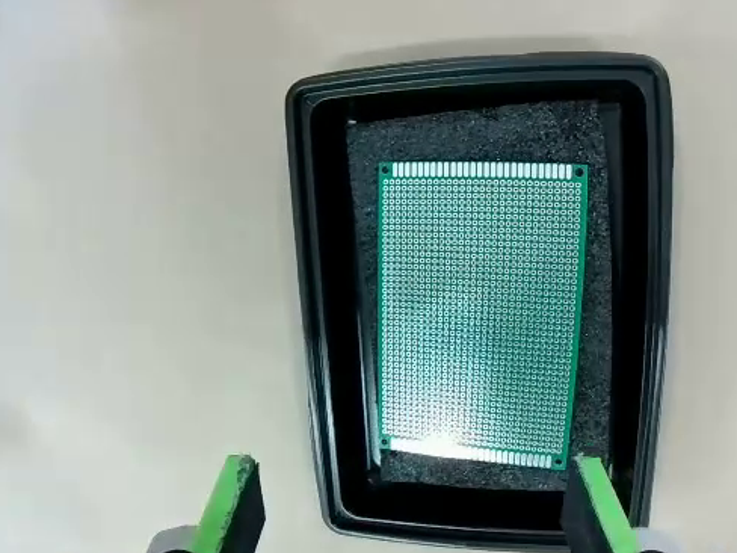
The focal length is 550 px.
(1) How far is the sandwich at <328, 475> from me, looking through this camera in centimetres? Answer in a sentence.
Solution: I can't answer that: there isn't a sandwich in the photo.
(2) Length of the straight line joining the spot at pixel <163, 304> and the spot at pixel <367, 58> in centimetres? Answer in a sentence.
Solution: The real-world distance between the spot at pixel <163, 304> and the spot at pixel <367, 58> is approximately 15.8 centimetres.
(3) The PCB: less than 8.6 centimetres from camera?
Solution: No
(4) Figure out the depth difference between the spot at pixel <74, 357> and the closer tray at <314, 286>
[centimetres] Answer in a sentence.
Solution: The camera's distance to the spot at pixel <74, 357> is greater than its distance to the tray at <314, 286> by 8.9 centimetres.
